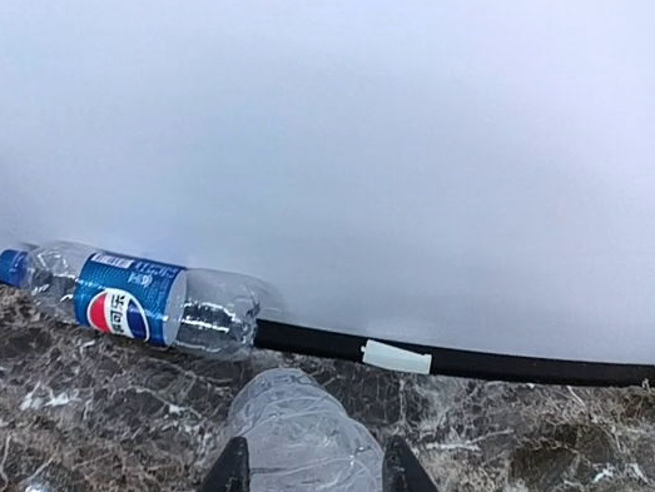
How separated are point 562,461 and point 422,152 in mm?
297

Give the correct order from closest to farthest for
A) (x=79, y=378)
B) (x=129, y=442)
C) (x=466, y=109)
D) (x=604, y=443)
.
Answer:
(x=466, y=109), (x=129, y=442), (x=79, y=378), (x=604, y=443)

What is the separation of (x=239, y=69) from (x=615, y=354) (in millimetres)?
463

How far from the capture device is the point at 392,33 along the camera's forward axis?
184mm

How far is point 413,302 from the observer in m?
0.341

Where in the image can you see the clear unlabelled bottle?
(302,443)

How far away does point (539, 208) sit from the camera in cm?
25.5

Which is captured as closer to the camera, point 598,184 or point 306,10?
point 306,10

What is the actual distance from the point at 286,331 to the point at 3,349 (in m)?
0.256

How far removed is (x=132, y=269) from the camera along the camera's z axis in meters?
0.303

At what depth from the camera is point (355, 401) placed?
1.062 ft

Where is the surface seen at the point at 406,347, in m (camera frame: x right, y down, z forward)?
(0.073, 0.093, 0.385)

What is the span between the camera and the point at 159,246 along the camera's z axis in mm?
315

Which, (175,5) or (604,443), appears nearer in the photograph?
(175,5)

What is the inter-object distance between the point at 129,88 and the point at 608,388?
49.0 cm

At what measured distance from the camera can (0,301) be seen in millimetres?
314

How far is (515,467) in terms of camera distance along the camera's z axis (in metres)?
0.303

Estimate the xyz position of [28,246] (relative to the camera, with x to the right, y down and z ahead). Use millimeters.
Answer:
(-281, 1, 337)
